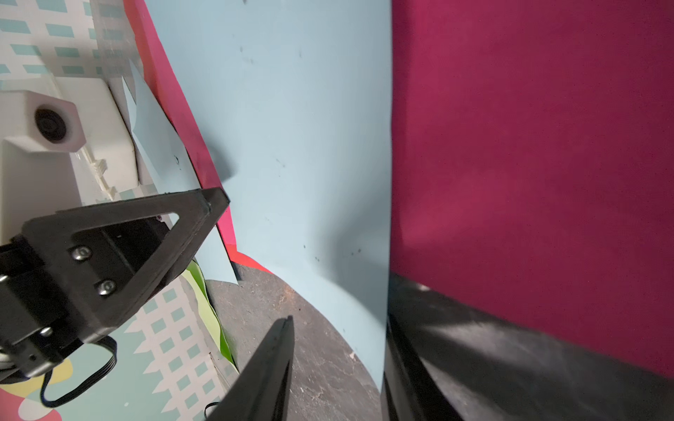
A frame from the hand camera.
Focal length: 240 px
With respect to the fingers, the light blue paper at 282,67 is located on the left.
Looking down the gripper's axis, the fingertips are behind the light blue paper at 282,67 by 2.9 centimeters.
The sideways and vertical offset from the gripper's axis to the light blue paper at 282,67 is 1.8 centimeters left and 9.1 centimeters up.
